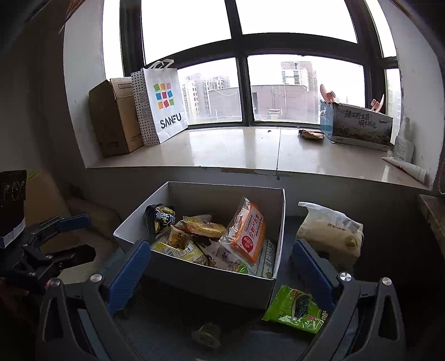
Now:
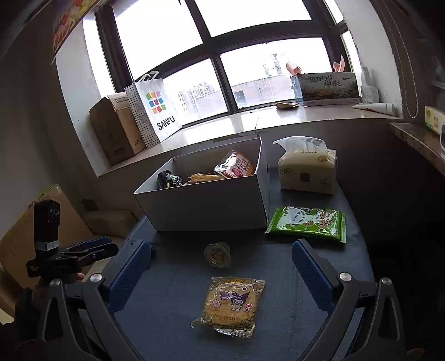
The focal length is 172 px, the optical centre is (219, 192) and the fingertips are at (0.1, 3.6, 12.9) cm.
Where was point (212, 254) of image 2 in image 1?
[200, 336]
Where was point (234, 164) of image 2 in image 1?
[245, 226]
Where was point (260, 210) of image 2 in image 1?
[265, 300]
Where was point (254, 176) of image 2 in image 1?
[274, 279]
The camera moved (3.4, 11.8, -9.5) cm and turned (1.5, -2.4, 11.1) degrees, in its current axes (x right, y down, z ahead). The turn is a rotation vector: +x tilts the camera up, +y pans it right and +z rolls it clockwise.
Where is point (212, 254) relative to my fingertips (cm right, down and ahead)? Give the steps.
Match in image 1: (200, 336)
Lens distortion: too large to triangulate
Depth by eye ≈ 27.9 cm
Right of the camera ≈ -1.2 cm
Down from the camera ≈ 10.7 cm
Offset = (right, down, depth) - fingertips = (-1.2, 10.7, 27.9) - (0.1, 3.6, 12.9) = (-1.3, 7.1, 15.0) cm
Is that point where the fingertips would close? no
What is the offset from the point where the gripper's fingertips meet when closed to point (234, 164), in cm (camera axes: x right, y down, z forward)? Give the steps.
Match in image 1: (245, 226)
Lens distortion: small
Corrected for the turn = (245, 226) rotated by (-1.5, 2.4, -11.1) degrees = (259, 225)
Parallax in y = 225 - 164 = 61 px
Pixels from centre = 225 - 192 = 33 px
Depth = (focal length * move down - pixels from centre * move ahead) / parallax = (172 * 11.8 - 33 * (-9.5)) / 61 = (2029.6 - (-313.5)) / 61 = 2343.1 / 61 = 38.4 cm
Right of the camera = (x - centre x) * depth / focal length = (234 - 219) * 38.4 / 172 = 3.3 cm
Down from the camera = (y - centre y) * depth / focal length = (164 - 192) * 38.4 / 172 = -6.3 cm
Offset = (right, down, depth) - fingertips = (3.3, -6.3, 38.4) - (0.1, 3.6, 12.9) = (3.2, -9.9, 25.5) cm
Is that point where the fingertips would close? no
